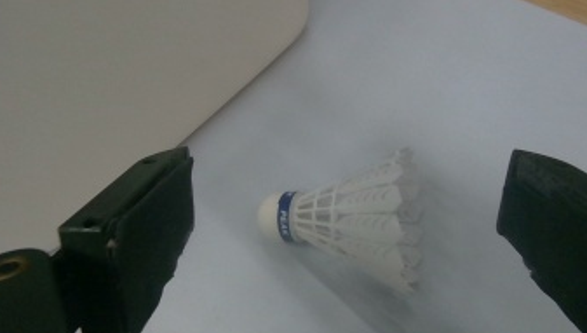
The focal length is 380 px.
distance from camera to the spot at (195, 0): 17 cm
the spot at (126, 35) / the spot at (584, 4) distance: 33 cm
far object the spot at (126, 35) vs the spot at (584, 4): The spot at (584, 4)
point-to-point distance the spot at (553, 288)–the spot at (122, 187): 9 cm
